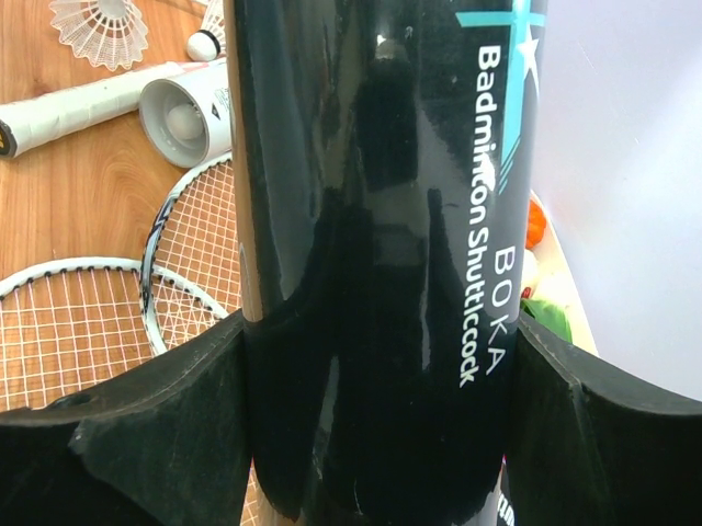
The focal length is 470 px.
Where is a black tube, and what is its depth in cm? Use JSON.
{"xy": [385, 87], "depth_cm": 7.5}
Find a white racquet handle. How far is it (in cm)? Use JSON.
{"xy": [20, 125], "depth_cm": 27.5}
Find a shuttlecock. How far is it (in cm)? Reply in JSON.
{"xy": [101, 26], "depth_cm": 36.1}
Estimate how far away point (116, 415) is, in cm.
6.7
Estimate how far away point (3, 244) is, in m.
0.26
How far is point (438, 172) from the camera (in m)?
0.08
